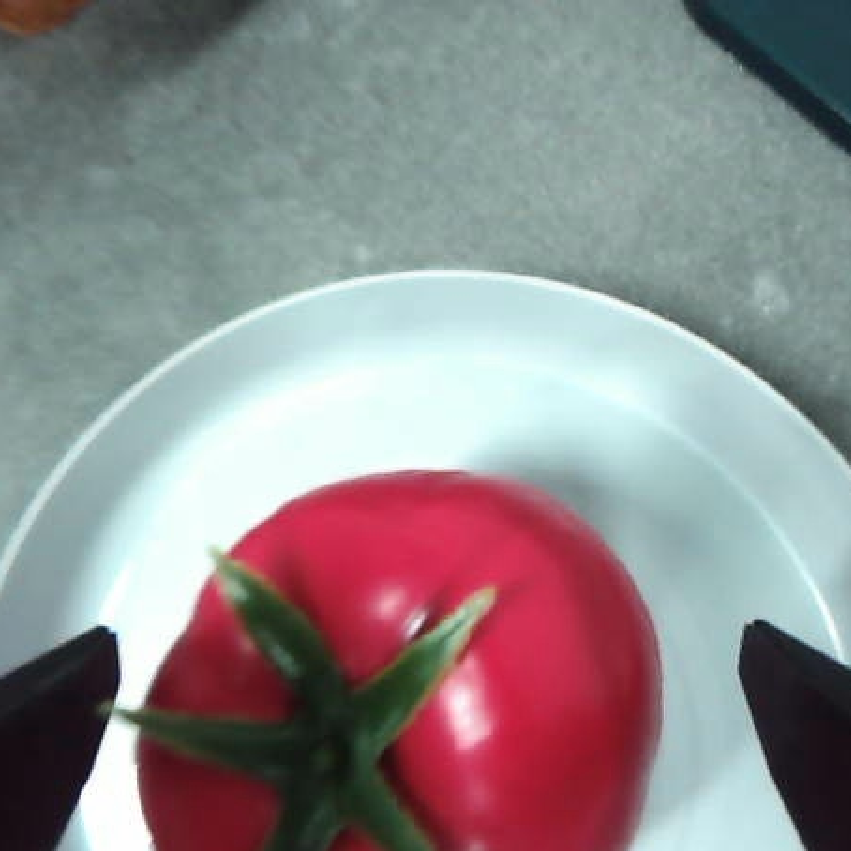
need to line the fingers up with the plate seen at (x=553, y=385), which way, left or right?
Right
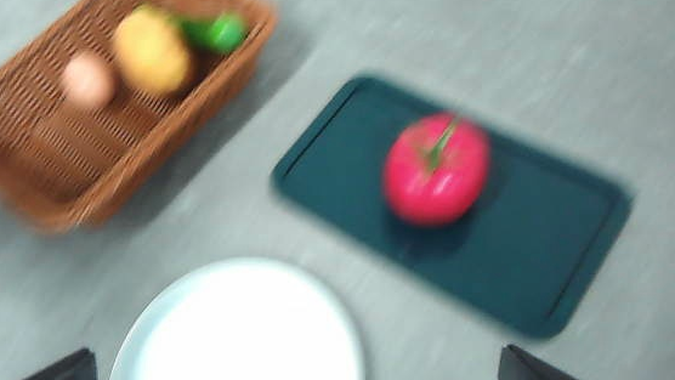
need to line the fingers up with the tray seen at (x=523, y=255), which way, left or right?
Right
